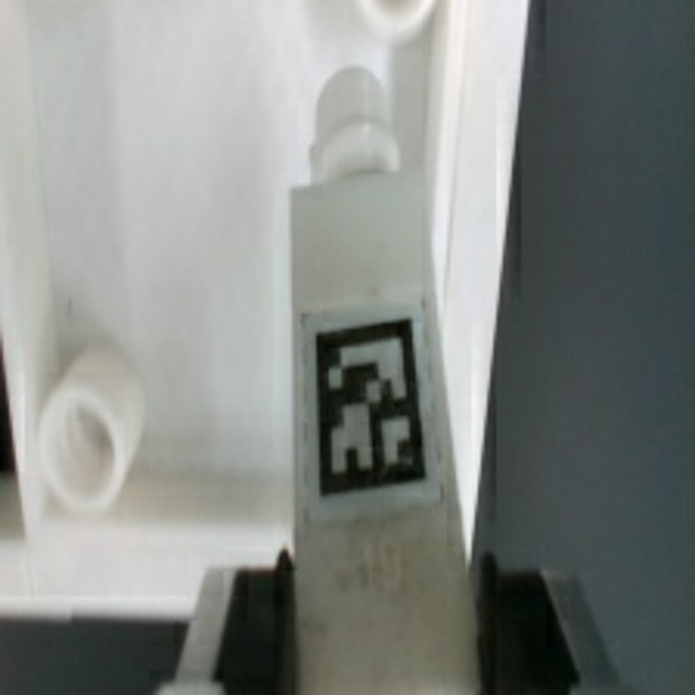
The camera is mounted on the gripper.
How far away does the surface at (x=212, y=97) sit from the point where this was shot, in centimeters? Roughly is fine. 20 cm
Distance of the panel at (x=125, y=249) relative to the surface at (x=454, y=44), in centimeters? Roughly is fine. 14 cm
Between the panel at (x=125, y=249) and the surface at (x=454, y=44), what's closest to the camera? The surface at (x=454, y=44)
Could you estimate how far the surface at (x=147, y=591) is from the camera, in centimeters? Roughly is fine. 21 cm
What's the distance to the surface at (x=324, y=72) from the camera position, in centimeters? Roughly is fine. 20 cm
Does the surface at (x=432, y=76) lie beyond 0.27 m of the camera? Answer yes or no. No
